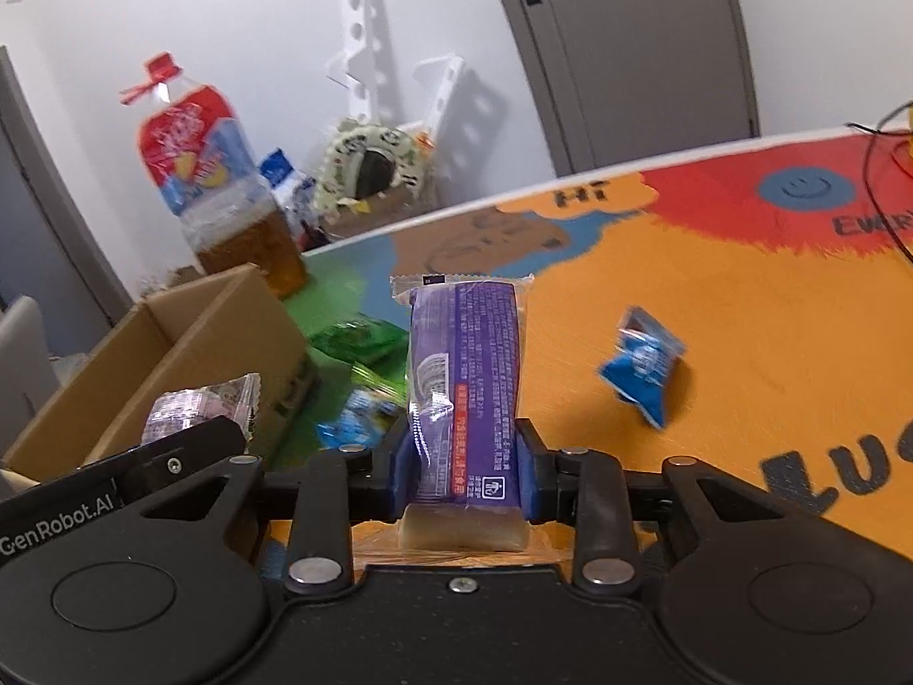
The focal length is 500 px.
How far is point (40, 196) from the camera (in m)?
1.937
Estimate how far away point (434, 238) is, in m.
0.495
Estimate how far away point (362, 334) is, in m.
0.334
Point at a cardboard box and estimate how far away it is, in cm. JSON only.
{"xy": [223, 326], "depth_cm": 27.4}
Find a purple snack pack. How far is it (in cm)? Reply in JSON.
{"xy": [465, 326], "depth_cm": 15.6}
